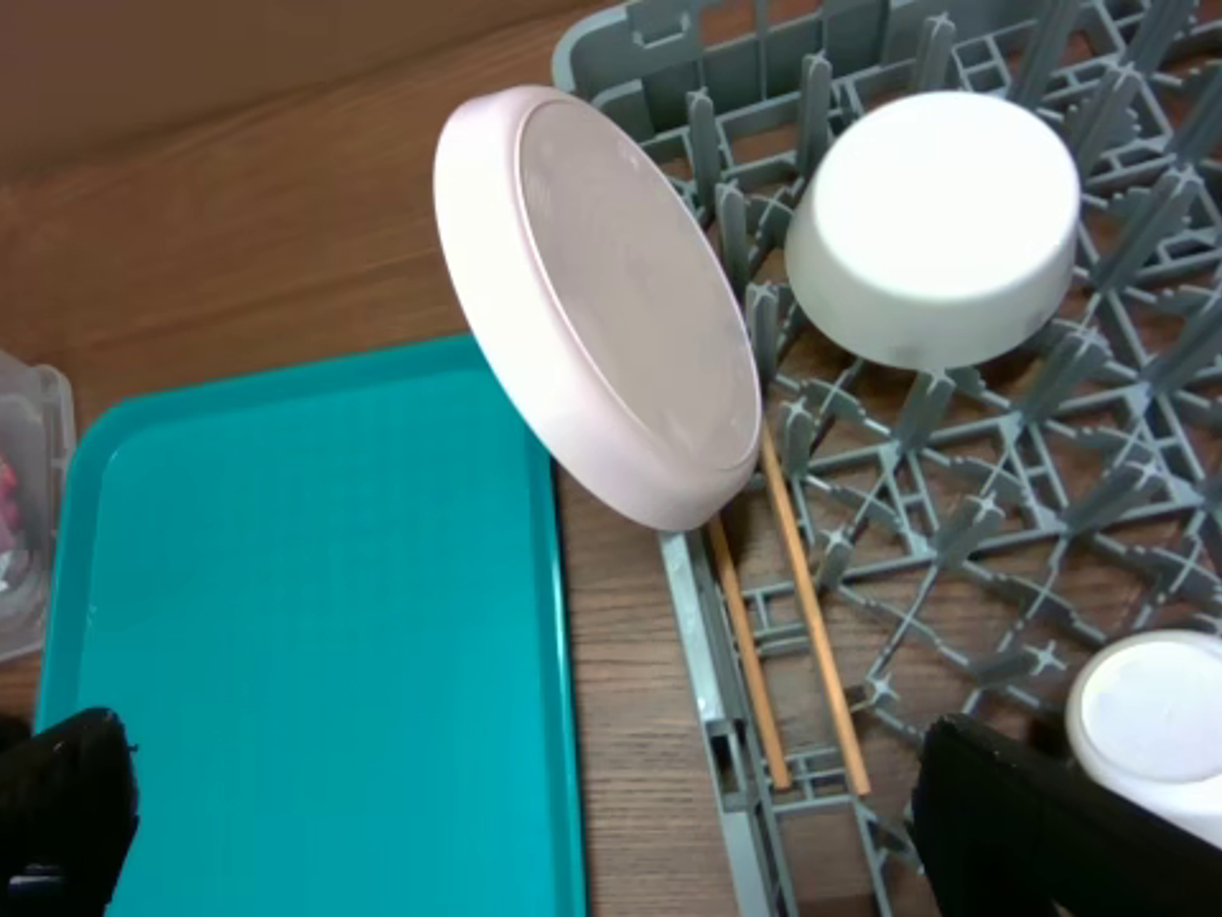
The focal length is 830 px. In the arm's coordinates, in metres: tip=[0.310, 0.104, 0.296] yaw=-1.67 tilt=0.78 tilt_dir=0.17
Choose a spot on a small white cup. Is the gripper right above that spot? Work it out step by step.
Small white cup: pixel (1167, 727)
Where the gripper would land: (695, 739)
Gap right in the image ~ 0.143 m
Gap up in the image ~ 0.005 m
Image right, in the arm's axes = (cos(yaw), sin(yaw)) = (cos(-1.67), sin(-1.67)) = (-0.099, -0.995)
Image up, in the arm's axes = (-sin(yaw), cos(yaw)) = (0.995, -0.099)
Move = gap right * image right + gap up * image up = 0.143 * (-0.099, -0.995) + 0.005 * (0.995, -0.099) = (-0.009, -0.143) m
Goal = tip + move = (0.310, 0.104) + (-0.009, -0.143) = (0.301, -0.039) m
Length of the move = sqrt((-0.009)**2 + (-0.143)**2) = 0.143 m
Lined up (within 0.02 m)? 0.143 >= 0.02, so no
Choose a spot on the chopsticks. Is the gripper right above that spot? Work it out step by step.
Chopsticks: pixel (815, 620)
Where the gripper would land: (695, 739)
Gap right in the image ~ 0.054 m
Gap up in the image ~ 0.049 m
Image right, in the arm's axes = (cos(yaw), sin(yaw)) = (cos(-1.67), sin(-1.67)) = (-0.099, -0.995)
Image up, in the arm's axes = (-sin(yaw), cos(yaw)) = (0.995, -0.099)
Move = gap right * image right + gap up * image up = 0.054 * (-0.099, -0.995) + 0.049 * (0.995, -0.099) = (0.043, -0.059) m
Goal = tip + move = (0.310, 0.104) + (0.043, -0.059) = (0.353, 0.045) m
Length of the move = sqrt(0.043**2 + (-0.059)**2) = 0.073 m
Lined up (within 0.02 m)? 0.073 >= 0.02, so no
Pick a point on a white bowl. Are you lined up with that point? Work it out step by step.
White bowl: pixel (933, 217)
Where the gripper would land: (695, 739)
Gap right in the image ~ 0.110 m
Gap up in the image ~ 0.197 m
Image right, in the arm's axes = (cos(yaw), sin(yaw)) = (cos(-1.67), sin(-1.67)) = (-0.099, -0.995)
Image up, in the arm's axes = (-sin(yaw), cos(yaw)) = (0.995, -0.099)
Move = gap right * image right + gap up * image up = 0.110 * (-0.099, -0.995) + 0.197 * (0.995, -0.099) = (0.185, -0.129) m
Goal = tip + move = (0.310, 0.104) + (0.185, -0.129) = (0.495, -0.025) m
Length of the move = sqrt(0.185**2 + (-0.129)**2) = 0.226 m
Lined up (within 0.02 m)? 0.226 >= 0.02, so no
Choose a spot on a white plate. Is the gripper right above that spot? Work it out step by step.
White plate: pixel (591, 304)
Where the gripper would land: (695, 739)
Gap right in the image ~ -0.015 m
Gap up in the image ~ 0.136 m
Image right, in the arm's axes = (cos(yaw), sin(yaw)) = (cos(-1.67), sin(-1.67)) = (-0.099, -0.995)
Image up, in the arm's axes = (-sin(yaw), cos(yaw)) = (0.995, -0.099)
Move = gap right * image right + gap up * image up = -0.015 * (-0.099, -0.995) + 0.136 * (0.995, -0.099) = (0.137, 0.001) m
Goal = tip + move = (0.310, 0.104) + (0.137, 0.001) = (0.447, 0.105) m
Length of the move = sqrt(0.137**2 + 0.001**2) = 0.137 m
Lined up (within 0.02 m)? 0.137 >= 0.02, so no
